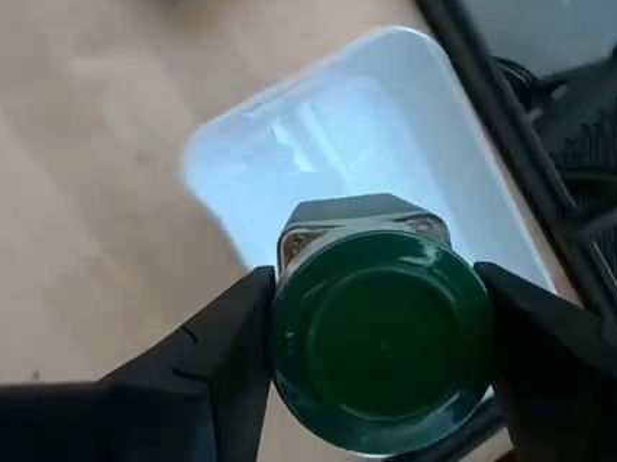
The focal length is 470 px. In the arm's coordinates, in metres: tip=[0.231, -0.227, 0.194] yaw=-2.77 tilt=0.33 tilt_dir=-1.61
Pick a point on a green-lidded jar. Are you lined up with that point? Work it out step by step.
Green-lidded jar: at (381, 335)
Going straight down, the gripper lands at: (370, 282)
Offset right in the image ≈ -0.004 m
Offset up in the image ≈ -0.004 m
Image right, in the arm's axes = (cos(yaw), sin(yaw)) = (cos(-2.77), sin(-2.77)) = (-0.932, -0.363)
Image up, in the arm's axes = (-sin(yaw), cos(yaw)) = (0.363, -0.932)
Move = offset right * image right + offset up * image up = -0.004 * (-0.932, -0.363) + (-0.004) * (0.363, -0.932) = (0.002, 0.005) m
New position = tip + move = (0.231, -0.227) + (0.002, 0.005) = (0.233, -0.222) m
Distance to move = sqrt(0.002^2 + 0.005^2) = 0.005 m
Lined up (within 0.02 m)? 0.005 < 0.02, so yes
